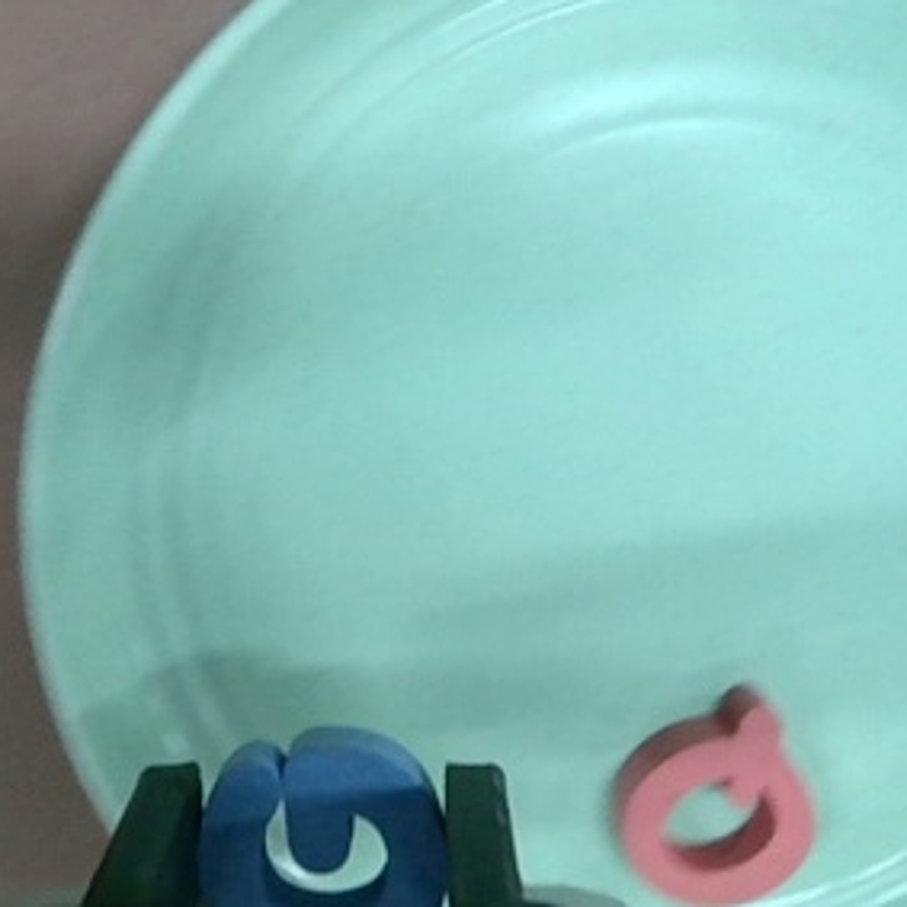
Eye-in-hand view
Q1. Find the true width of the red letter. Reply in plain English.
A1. About 3.1 centimeters.

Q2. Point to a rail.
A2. I can't answer that: there isn't a rail in the photo.

